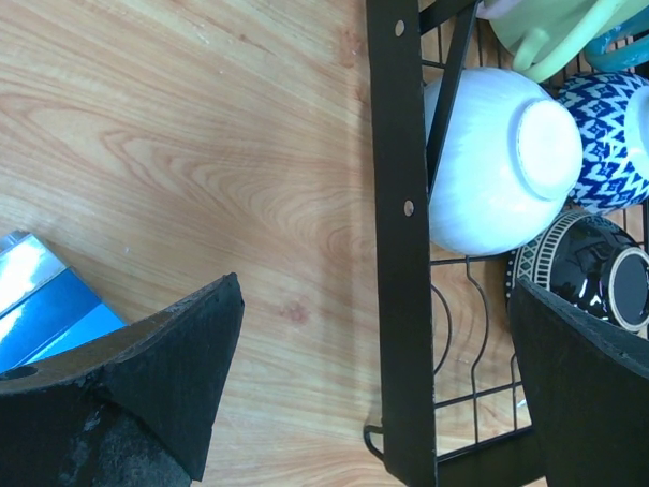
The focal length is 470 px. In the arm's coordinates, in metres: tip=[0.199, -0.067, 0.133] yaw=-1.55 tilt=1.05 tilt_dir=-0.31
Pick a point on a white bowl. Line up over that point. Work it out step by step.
White bowl: pixel (512, 157)
Spot straight below the gripper: (263, 278)
Gap right in the image ≈ 0.102 m
Gap up in the image ≈ 0.065 m
Image right, in the arm's axes = (cos(yaw), sin(yaw)) = (cos(-1.55), sin(-1.55)) = (0.021, -1.000)
Image up, in the arm's axes = (-sin(yaw), cos(yaw)) = (1.000, 0.021)
Move = gap right × image right + gap up × image up = 0.102 × (0.021, -1.000) + 0.065 × (1.000, 0.021) = (0.067, -0.101) m
Goal = tip + move = (0.199, -0.067) + (0.067, -0.101) = (0.266, -0.168) m
Length of the move = √(0.067² + (-0.101)²) = 0.121 m
Lined up already (within 0.02 m)? 0.121 ≥ 0.02, so no
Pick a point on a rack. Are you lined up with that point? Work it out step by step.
Rack: pixel (455, 432)
Spot straight below the gripper: (263, 278)
Gap right in the image ≈ 0.141 m
Gap up in the image ≈ -0.109 m
Image right, in the arm's axes = (cos(yaw), sin(yaw)) = (cos(-1.55), sin(-1.55)) = (0.021, -1.000)
Image up, in the arm's axes = (-sin(yaw), cos(yaw)) = (1.000, 0.021)
Move = gap right × image right + gap up × image up = 0.141 × (0.021, -1.000) + (-0.109) × (1.000, 0.021) = (-0.106, -0.143) m
Goal = tip + move = (0.199, -0.067) + (-0.106, -0.143) = (0.093, -0.210) m
Length of the move = √((-0.106)² + (-0.143)²) = 0.178 m
Lined up (within 0.02 m)? 0.178 ≥ 0.02, so no
